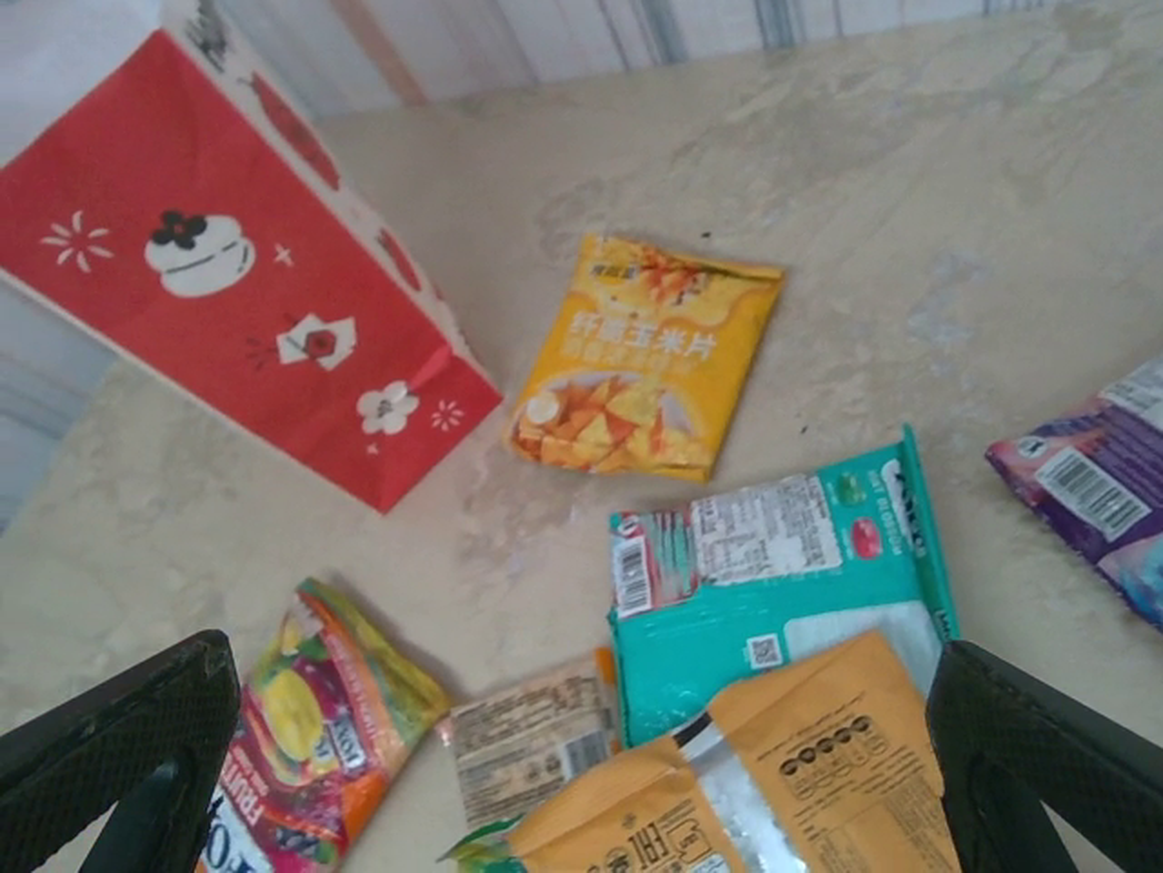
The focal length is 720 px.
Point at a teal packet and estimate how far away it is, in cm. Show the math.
Position in the image: (740, 582)
Endpoints: (608, 616), (941, 554)
Size in the image = sqrt((941 - 608)**2 + (616 - 554)**2) = 339 px
Physical size ~ 14.3 cm
Depth = focal length * physical size / size in the image = 720 * 14.3 / 339 = 30.4 cm
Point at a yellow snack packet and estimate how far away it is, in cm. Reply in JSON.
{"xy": [640, 371], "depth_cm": 40.1}
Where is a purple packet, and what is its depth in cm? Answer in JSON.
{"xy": [1087, 468], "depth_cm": 27.4}
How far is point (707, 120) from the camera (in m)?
0.499
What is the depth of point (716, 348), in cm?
39.2
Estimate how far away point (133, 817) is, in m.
0.080
